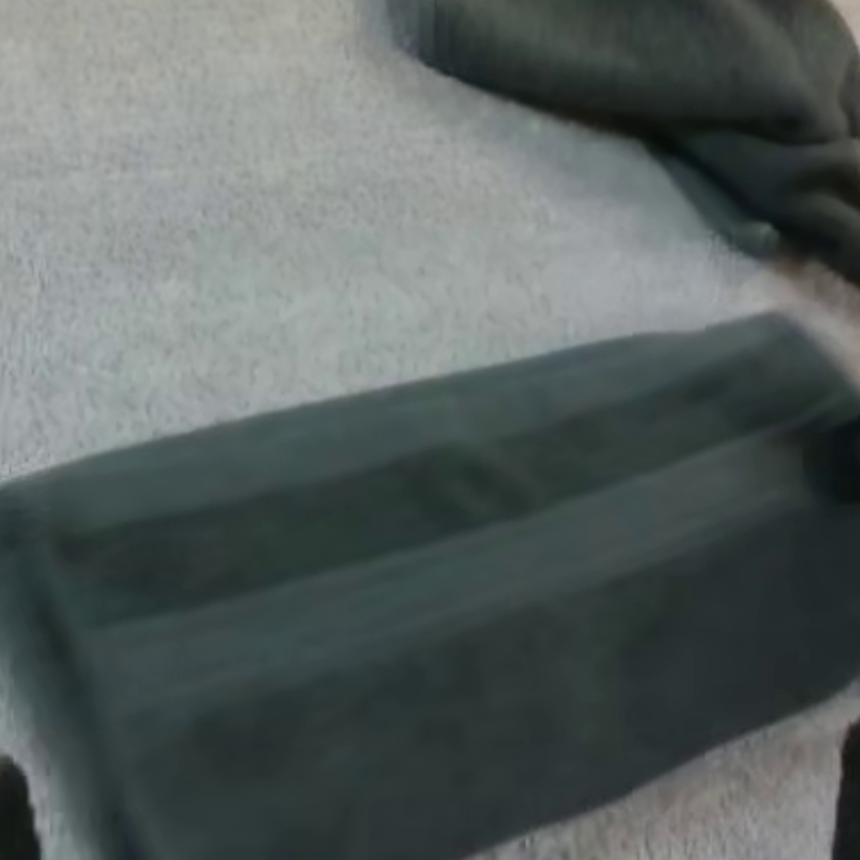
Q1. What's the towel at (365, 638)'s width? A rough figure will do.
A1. 14 cm.

